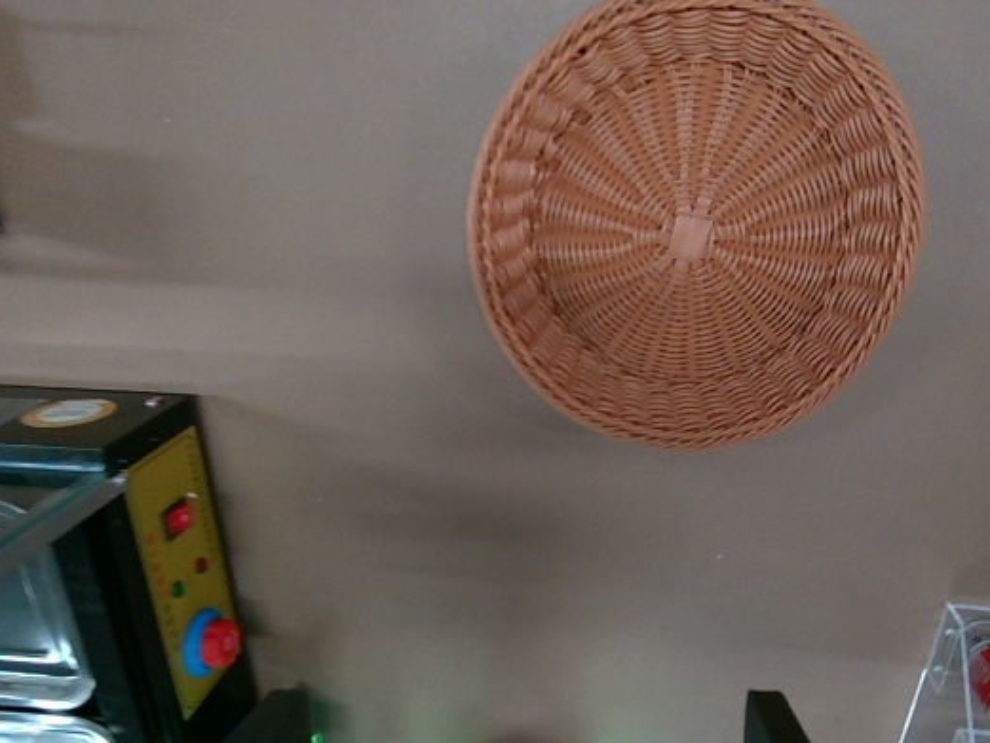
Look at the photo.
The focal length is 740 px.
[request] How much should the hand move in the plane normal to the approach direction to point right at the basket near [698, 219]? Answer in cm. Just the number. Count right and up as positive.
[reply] [9.2, 16.4]
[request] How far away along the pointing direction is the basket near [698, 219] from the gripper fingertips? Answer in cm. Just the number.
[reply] 38.7
